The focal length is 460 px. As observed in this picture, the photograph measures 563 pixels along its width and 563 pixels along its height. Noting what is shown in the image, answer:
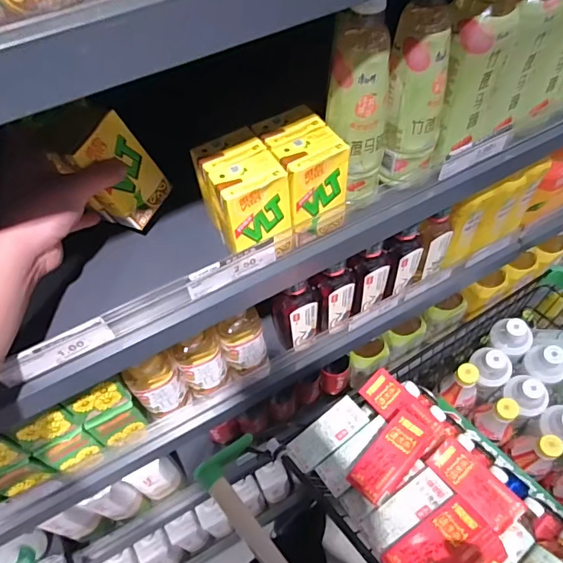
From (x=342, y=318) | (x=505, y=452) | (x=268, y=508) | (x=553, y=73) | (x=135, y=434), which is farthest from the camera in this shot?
(x=268, y=508)

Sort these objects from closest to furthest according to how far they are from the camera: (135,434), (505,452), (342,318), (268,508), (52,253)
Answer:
(52,253) < (135,434) < (342,318) < (505,452) < (268,508)

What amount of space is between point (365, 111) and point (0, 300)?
358mm

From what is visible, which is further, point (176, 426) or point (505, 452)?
point (505, 452)

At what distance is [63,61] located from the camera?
0.856ft

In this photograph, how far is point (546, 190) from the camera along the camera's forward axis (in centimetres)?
77.5

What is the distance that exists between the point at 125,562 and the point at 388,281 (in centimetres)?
87.5

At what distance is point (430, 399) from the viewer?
2.662 feet

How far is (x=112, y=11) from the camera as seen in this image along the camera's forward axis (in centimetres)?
26.2

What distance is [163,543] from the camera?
1.03 metres

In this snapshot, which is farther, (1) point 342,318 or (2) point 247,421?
(2) point 247,421

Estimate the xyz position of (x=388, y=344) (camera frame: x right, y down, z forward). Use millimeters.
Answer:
(229, 137, 969)

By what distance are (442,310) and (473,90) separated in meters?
0.59

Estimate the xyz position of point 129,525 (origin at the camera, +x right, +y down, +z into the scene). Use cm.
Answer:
(-30.6, 49.2, 89.8)

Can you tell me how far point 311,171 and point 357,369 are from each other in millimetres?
602

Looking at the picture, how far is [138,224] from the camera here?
50.6 centimetres

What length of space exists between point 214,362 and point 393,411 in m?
0.28

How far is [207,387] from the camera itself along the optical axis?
0.65 metres

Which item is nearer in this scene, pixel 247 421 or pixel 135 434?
pixel 135 434

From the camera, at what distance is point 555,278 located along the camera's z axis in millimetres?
968

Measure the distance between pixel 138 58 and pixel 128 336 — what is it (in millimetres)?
270

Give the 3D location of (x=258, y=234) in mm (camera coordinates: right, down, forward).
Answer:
(-22, -46, 466)

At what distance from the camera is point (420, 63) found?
445mm
